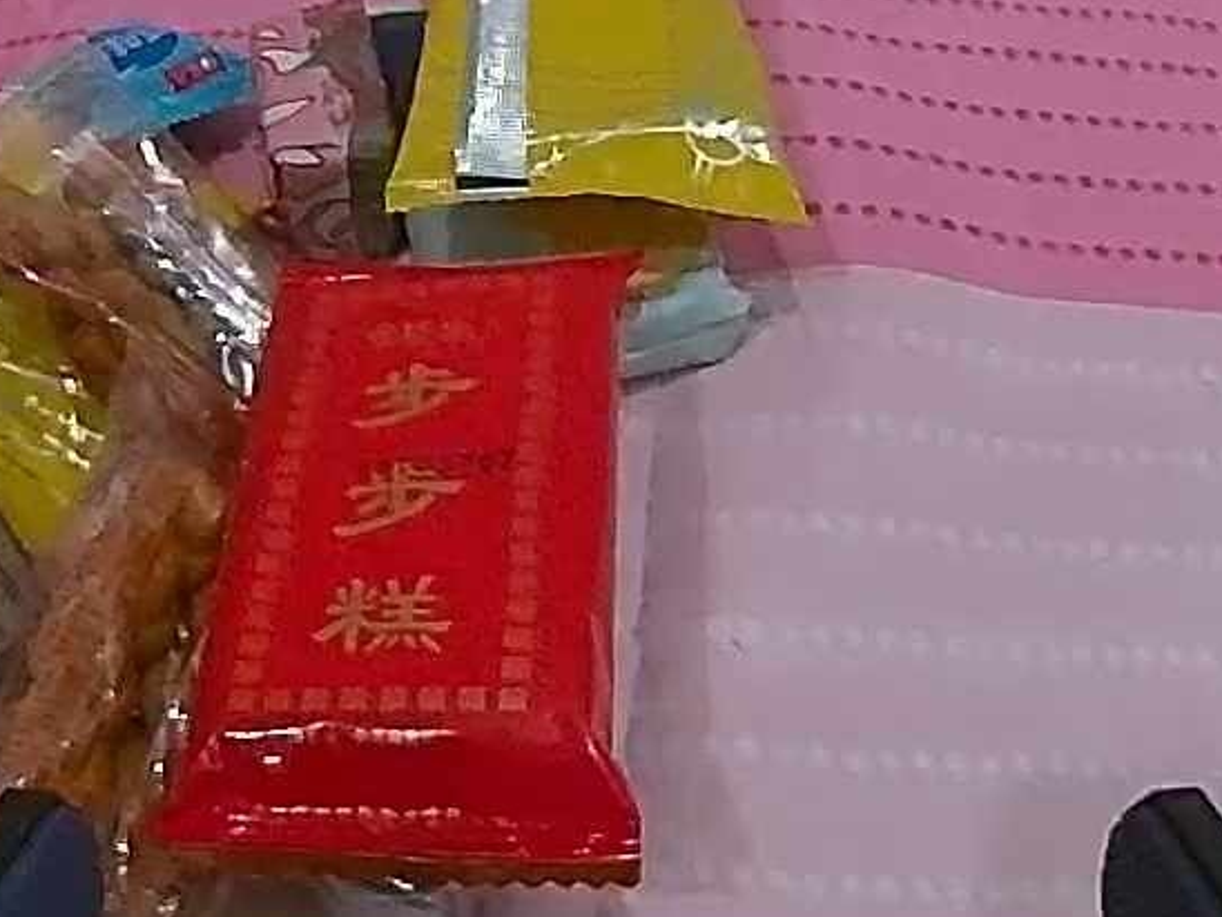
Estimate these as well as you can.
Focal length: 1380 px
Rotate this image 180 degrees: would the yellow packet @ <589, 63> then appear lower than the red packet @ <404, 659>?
Yes

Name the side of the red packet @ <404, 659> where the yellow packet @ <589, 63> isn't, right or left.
Left

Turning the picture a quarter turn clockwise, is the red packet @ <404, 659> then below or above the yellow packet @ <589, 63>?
Above

